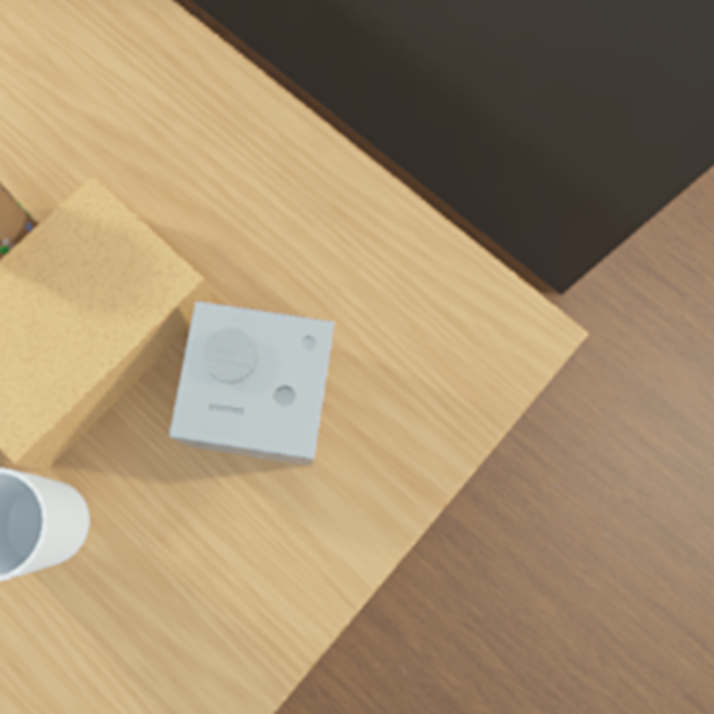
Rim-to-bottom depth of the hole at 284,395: 1.0 cm
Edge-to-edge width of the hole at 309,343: 1.0 cm
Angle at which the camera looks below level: 77 deg
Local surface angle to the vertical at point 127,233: 90 deg
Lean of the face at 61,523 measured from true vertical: 2 deg
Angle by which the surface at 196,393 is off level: 0 deg
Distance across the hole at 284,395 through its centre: 1.4 cm
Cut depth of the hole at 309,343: 0.4 cm
